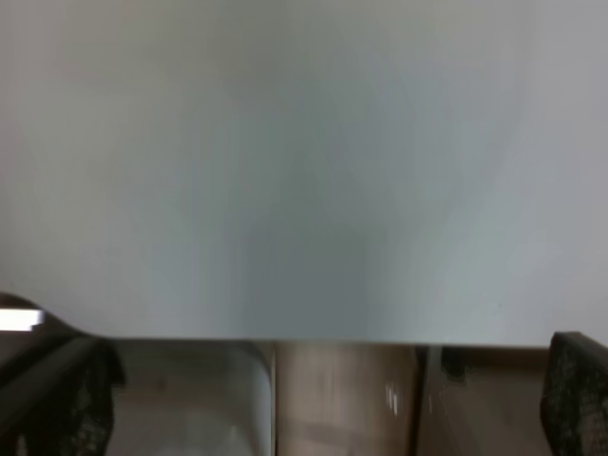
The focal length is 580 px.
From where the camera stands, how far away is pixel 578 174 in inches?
11.76

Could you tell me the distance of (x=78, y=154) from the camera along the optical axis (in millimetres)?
299

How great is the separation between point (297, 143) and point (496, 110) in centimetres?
10.1

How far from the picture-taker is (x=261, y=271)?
1.017 ft

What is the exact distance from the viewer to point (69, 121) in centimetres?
29.6

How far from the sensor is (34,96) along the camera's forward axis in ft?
0.96

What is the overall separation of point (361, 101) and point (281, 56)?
4.6cm

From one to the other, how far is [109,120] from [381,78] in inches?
5.48

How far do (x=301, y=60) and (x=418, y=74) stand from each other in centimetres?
5.9

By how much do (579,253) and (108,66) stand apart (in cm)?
26.0

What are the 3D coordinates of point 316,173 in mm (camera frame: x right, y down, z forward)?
(6, -29, 301)

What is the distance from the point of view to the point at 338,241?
307mm

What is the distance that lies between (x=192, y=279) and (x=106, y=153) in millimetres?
79

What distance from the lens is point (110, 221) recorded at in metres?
0.31

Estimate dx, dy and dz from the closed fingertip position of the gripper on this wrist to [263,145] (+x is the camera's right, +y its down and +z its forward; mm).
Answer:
(-24, -73, 178)

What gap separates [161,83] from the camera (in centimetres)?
29.3

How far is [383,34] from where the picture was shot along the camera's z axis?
286 mm

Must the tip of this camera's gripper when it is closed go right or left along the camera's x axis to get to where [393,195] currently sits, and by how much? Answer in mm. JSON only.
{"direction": "right", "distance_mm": 43}

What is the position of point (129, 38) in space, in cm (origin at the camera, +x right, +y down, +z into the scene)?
(-8.7, -9.4, 28.8)

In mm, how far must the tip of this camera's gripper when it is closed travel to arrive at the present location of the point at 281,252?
189

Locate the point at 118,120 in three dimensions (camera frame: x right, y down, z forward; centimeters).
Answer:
(-9.6, -5.5, 29.6)
